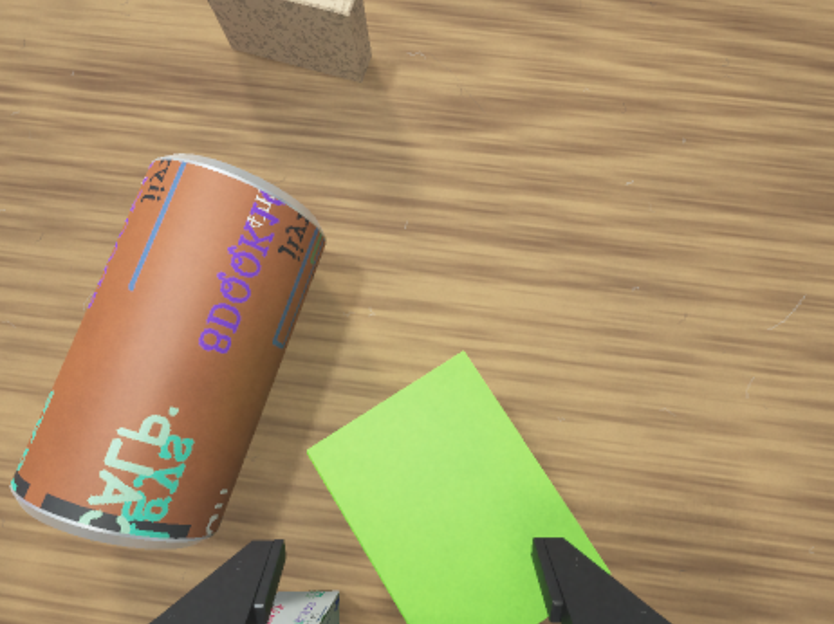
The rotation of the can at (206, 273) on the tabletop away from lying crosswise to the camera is 71 degrees.
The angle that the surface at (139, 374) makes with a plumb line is 79 degrees.
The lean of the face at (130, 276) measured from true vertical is 73 degrees.
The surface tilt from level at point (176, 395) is 31 degrees.
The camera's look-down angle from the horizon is 76 degrees.
